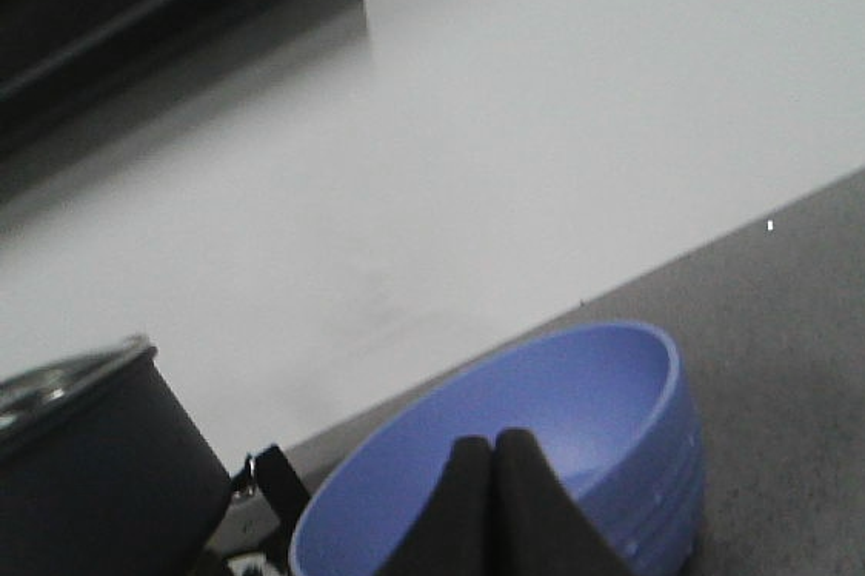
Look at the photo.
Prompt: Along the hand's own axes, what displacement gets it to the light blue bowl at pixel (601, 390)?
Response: right 0.044 meters, then down 0.080 meters, then forward 0.177 meters

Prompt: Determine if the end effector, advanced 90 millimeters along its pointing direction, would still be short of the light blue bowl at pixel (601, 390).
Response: yes

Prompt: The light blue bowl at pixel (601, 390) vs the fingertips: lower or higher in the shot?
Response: higher

